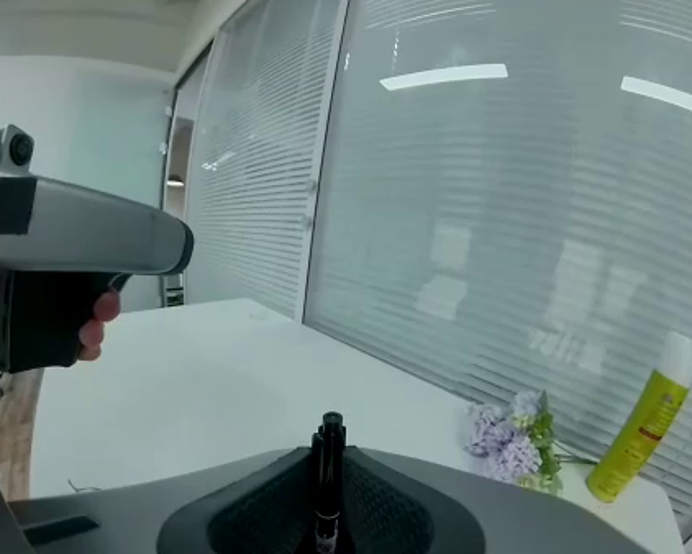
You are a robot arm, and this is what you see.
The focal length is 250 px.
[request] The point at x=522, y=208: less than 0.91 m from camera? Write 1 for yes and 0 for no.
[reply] 1
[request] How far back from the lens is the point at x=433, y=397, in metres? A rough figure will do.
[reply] 0.41 m.
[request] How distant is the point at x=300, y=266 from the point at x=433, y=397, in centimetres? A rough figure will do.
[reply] 47 cm.
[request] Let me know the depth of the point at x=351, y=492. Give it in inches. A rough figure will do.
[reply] 3 in.
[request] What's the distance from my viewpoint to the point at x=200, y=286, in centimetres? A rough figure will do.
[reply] 119 cm.
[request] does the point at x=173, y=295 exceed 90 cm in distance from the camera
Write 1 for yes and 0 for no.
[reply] 1
